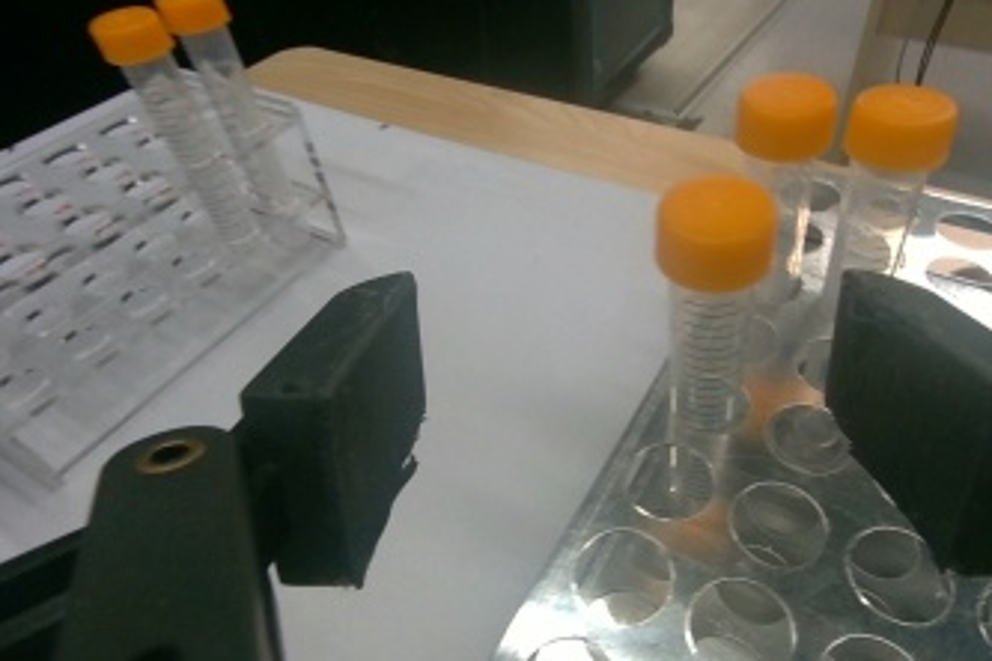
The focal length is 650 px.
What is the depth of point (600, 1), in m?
1.476
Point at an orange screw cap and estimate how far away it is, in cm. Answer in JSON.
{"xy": [192, 7], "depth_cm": 22.6}
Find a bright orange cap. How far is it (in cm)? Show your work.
Location: (719, 212)
Edge pixels: (659, 233), (773, 233)
Apparent size = 773 - 659 = 114 px
True size: about 1.9 cm
Depth = focal length * true size / apparent size = 650 * 1.9 / 114 = 10.8 cm
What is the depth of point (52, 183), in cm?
24.1
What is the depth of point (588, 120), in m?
0.436
